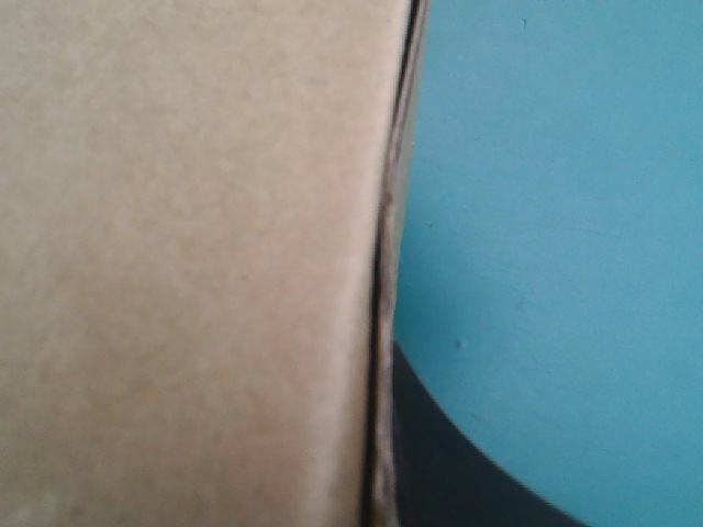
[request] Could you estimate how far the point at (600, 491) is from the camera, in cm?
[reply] 27.2
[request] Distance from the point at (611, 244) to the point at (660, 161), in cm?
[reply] 4.8
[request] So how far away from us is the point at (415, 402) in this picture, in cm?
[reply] 9.4
